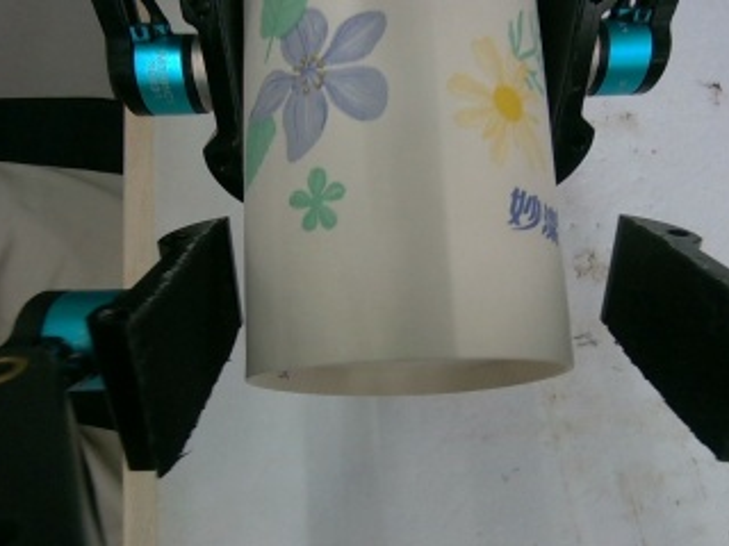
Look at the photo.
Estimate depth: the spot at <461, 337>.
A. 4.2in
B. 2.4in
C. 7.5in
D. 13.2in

B.

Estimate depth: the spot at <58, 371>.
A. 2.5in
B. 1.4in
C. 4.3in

A.

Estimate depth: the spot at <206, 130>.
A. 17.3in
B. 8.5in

B.

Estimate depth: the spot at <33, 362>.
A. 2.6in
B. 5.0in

A.

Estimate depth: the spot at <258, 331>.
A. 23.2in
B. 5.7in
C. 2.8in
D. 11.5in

C.

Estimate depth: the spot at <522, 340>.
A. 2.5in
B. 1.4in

A.

